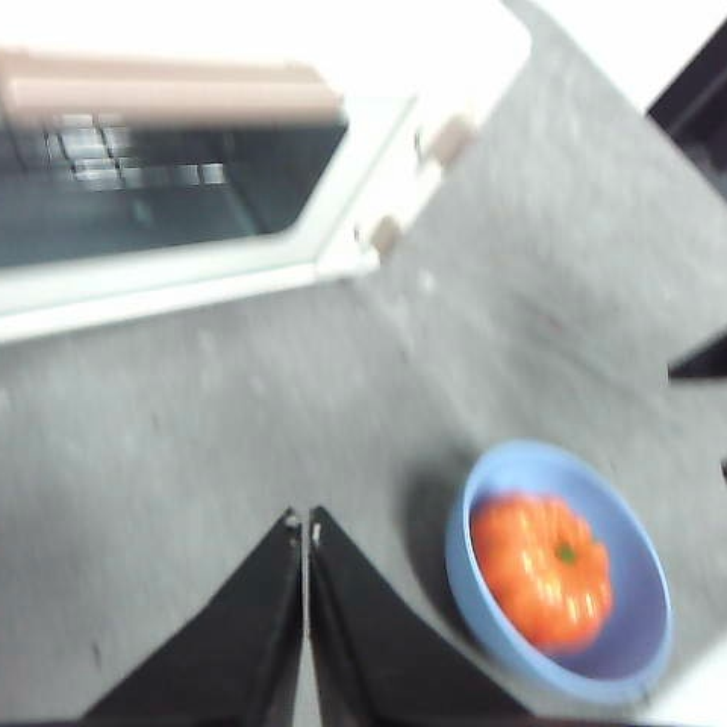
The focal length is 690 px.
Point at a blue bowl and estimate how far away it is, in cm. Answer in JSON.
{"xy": [614, 673], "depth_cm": 36.5}
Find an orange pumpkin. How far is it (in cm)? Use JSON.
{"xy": [542, 561], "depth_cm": 36.7}
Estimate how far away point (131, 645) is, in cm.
31.5
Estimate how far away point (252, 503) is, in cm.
38.0
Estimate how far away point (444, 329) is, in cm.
53.1
